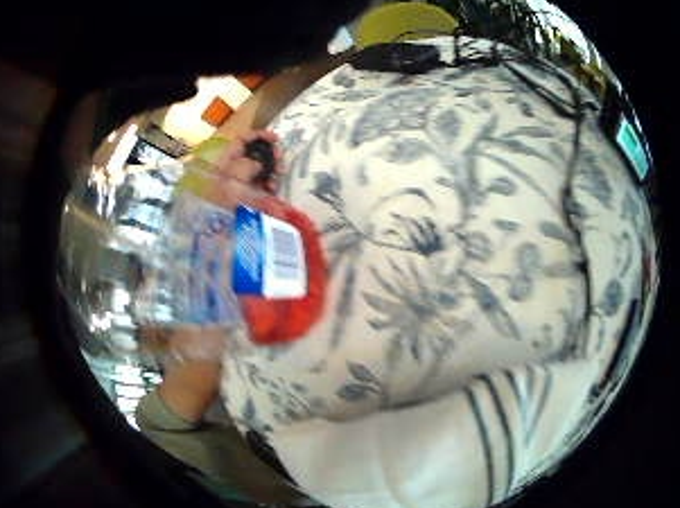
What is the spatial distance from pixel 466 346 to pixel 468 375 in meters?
0.023

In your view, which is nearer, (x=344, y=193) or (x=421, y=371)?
(x=421, y=371)

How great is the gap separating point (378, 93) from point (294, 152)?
0.140m

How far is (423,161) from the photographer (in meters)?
0.122

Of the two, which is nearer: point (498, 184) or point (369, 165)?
point (498, 184)

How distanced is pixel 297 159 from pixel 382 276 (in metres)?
0.180

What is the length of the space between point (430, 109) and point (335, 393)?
0.291m

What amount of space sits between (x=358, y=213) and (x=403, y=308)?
0.084m

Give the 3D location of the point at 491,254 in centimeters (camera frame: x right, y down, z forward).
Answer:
(10.0, 0.2, 8.7)

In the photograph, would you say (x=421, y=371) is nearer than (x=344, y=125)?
Yes

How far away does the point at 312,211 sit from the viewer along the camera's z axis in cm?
16.5

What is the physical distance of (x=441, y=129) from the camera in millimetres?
118

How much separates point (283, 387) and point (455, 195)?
0.239 metres

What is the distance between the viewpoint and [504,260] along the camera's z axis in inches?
3.22

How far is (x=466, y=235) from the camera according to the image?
0.098 metres

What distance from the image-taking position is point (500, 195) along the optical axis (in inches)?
3.45

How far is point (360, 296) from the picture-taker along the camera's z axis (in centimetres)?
12.8

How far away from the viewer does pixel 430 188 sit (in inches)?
4.58

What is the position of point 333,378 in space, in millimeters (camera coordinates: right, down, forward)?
(-7, 106, 126)

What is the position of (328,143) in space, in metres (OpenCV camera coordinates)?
(-0.015, -0.131, 0.178)

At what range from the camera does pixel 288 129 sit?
228 millimetres
